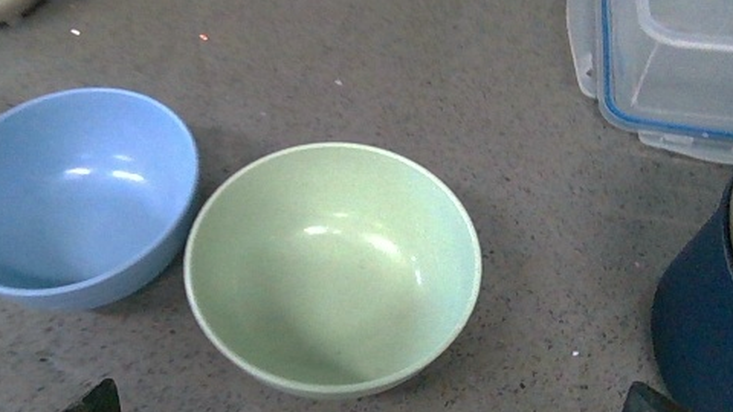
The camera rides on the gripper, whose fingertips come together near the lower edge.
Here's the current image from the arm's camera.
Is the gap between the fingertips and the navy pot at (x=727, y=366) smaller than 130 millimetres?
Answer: no
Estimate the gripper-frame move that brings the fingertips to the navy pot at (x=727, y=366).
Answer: 162 millimetres to the right / 90 millimetres down / 115 millimetres forward
